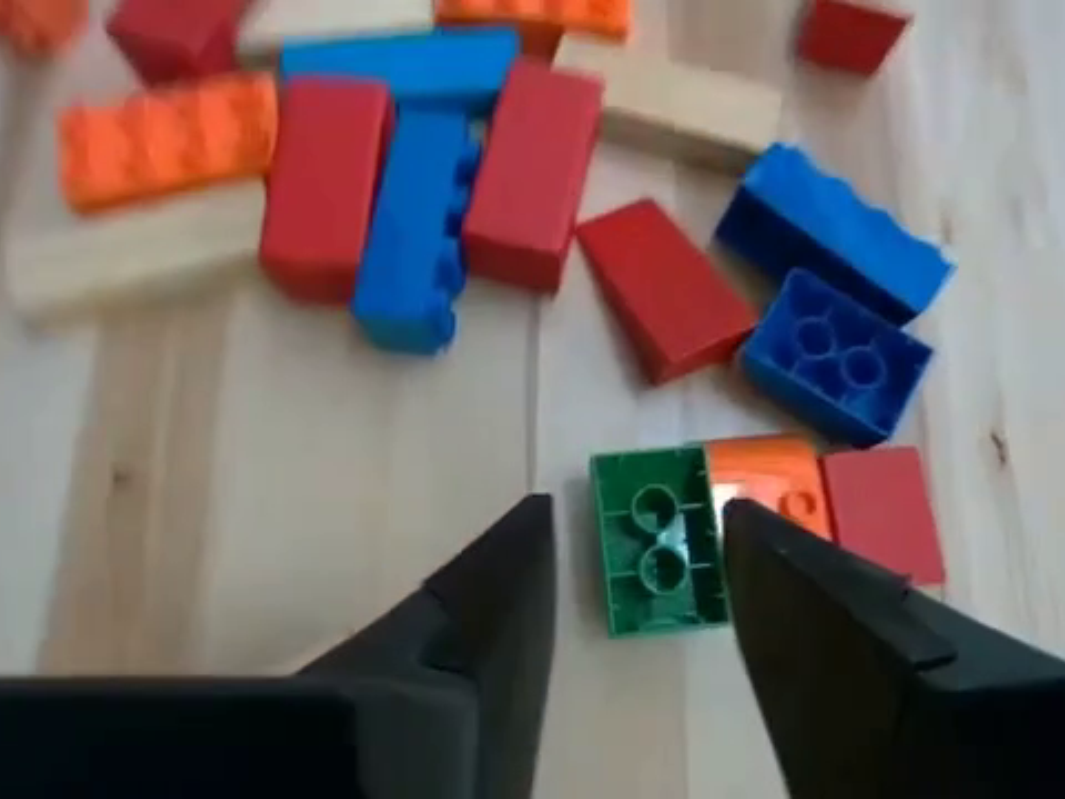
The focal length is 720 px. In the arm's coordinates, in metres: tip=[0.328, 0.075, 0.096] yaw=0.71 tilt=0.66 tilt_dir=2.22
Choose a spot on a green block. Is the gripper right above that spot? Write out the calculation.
Green block: pixel (660, 540)
Where the gripper would land: (601, 569)
Gap right in the picture: about 0.014 m
Gap up in the picture: about 0.007 m
Picture right, in the arm's axes = (cos(yaw), sin(yaw)) = (cos(0.71), sin(0.71)) = (0.758, 0.652)
Picture up, in the arm's axes = (-sin(yaw), cos(yaw)) = (-0.652, 0.758)
Move = gap right * picture right + gap up * picture up = 0.014 * (0.758, 0.652) + 0.007 * (-0.652, 0.758) = (0.006, 0.014) m
New position = tip + move = (0.328, 0.075) + (0.006, 0.014) = (0.334, 0.089) m
Length of the move = sqrt(0.006^2 + 0.014^2) = 0.015 m
Lined up (within 0.02 m)? 0.015 < 0.02, so yes
